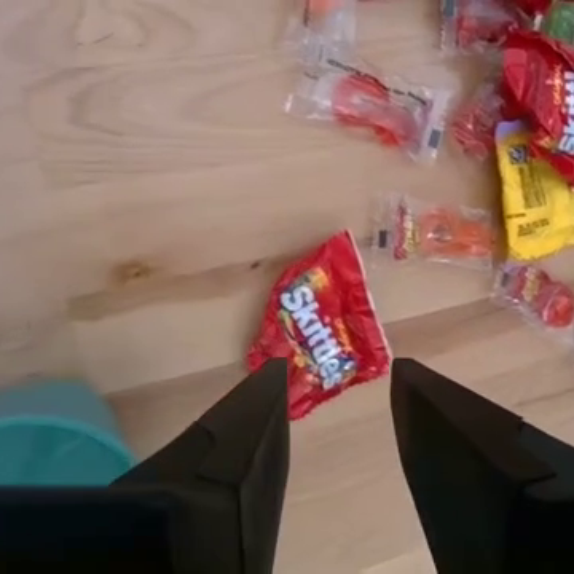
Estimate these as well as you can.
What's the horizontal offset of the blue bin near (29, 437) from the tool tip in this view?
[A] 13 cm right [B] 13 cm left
[B] 13 cm left
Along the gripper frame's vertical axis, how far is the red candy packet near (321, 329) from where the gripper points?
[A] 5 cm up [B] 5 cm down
[B] 5 cm down
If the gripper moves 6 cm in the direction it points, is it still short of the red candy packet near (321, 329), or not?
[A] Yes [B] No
[A] Yes
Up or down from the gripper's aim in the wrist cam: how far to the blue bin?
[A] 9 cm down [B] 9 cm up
[A] 9 cm down
